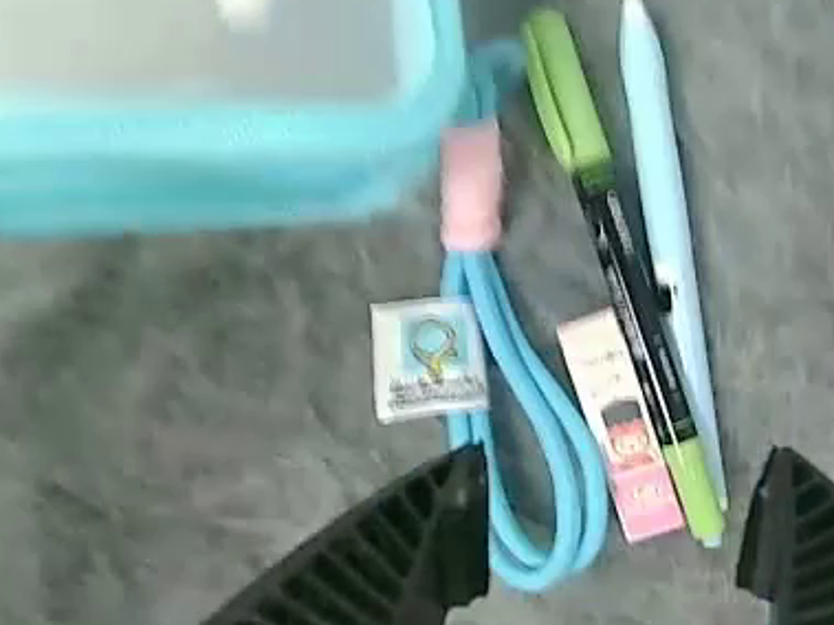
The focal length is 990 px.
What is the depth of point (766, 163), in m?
0.26
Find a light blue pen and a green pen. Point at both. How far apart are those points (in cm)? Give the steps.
Light blue pen: at (641, 51), depth ≈ 25.3 cm
Green pen: at (562, 100), depth ≈ 25.2 cm
Offset in the image plane ≈ 2.4 cm
Depth offset = 25.3 - 25.2 = 0.1 cm
Distance = √(offset in the image plane² + depth offset²) = √(2.4² + 0.1²) = 2.4 cm
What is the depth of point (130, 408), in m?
0.26
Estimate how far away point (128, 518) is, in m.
0.27
